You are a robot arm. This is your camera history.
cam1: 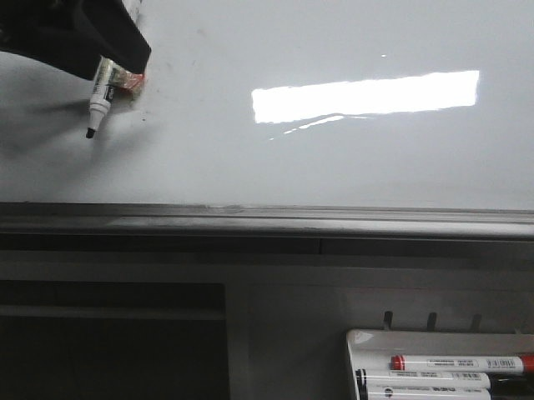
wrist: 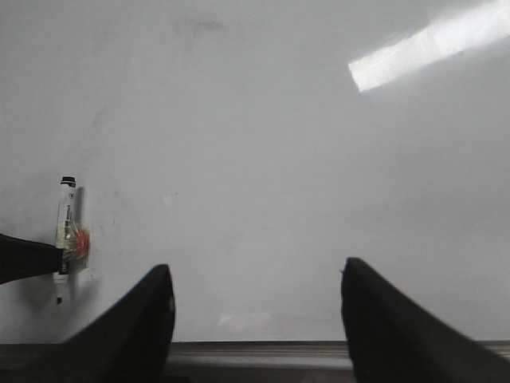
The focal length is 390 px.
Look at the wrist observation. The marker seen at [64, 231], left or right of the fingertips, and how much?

Close to 20.8 cm to the left.

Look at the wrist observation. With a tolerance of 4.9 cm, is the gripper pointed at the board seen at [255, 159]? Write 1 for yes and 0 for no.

1

